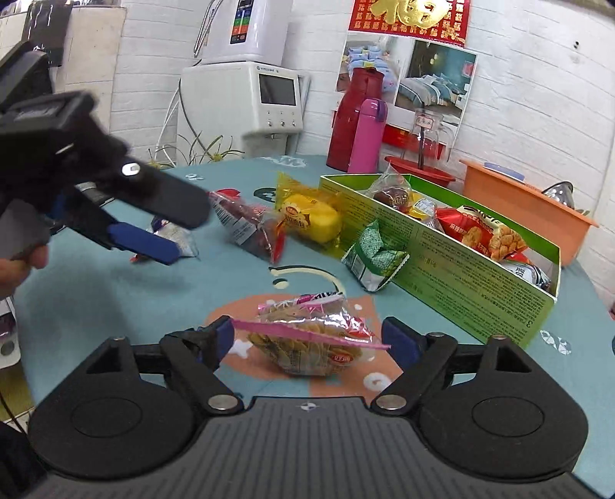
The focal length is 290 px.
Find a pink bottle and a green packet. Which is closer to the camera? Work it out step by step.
Pink bottle: at (367, 134), depth ≈ 58.6 cm
Green packet: at (374, 255), depth ≈ 24.0 cm
Comparison: 24.0 < 58.6
Closer to the camera: green packet
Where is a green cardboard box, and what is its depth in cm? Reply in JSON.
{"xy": [473, 265], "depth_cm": 19.9}
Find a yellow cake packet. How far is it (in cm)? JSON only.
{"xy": [308, 219], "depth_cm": 28.8}
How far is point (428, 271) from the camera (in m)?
0.237
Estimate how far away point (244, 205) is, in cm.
27.2
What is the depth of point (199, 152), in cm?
88.2
